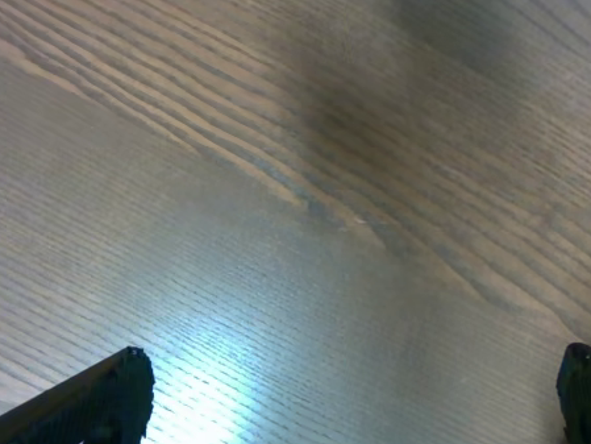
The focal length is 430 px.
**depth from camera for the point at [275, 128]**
Somewhere near 11.4 in.

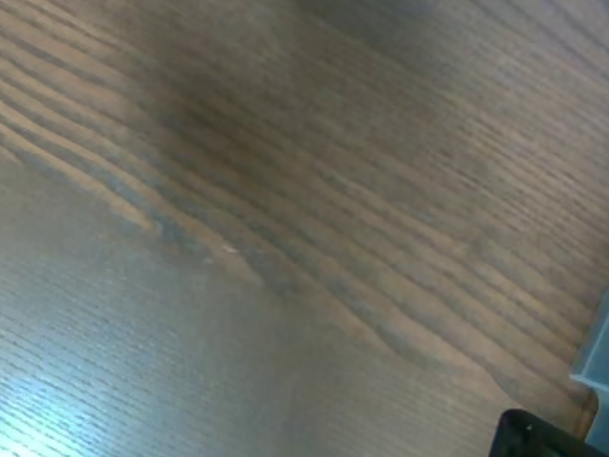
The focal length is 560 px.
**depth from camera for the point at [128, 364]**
Somewhere near 10.6 in.

